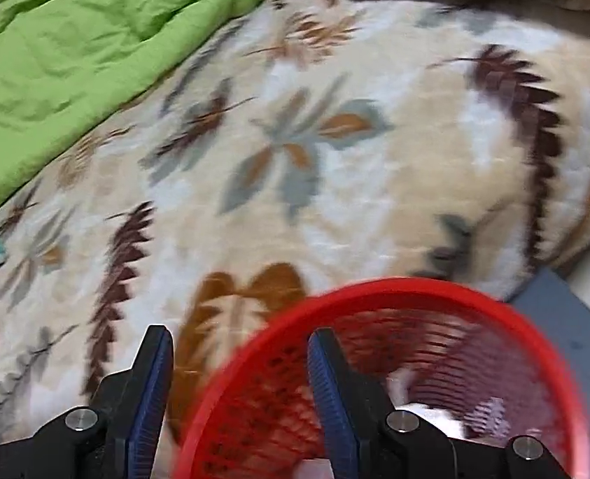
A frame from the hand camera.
Operator: Give the depth of pixel x=276, y=187 relative to the camera. I need it in metres. Return JSON.
Robot: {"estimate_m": 0.333}
Operator: Of pixel x=552, y=105 and the red basket at x=512, y=324, which one is farther from the camera? Return JSON.
Robot: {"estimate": "pixel x=552, y=105"}
Operator: Can you estimate how far the red basket at x=512, y=324 is from pixel x=375, y=459? I need it in metres. Return JSON.
Robot: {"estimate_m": 0.143}
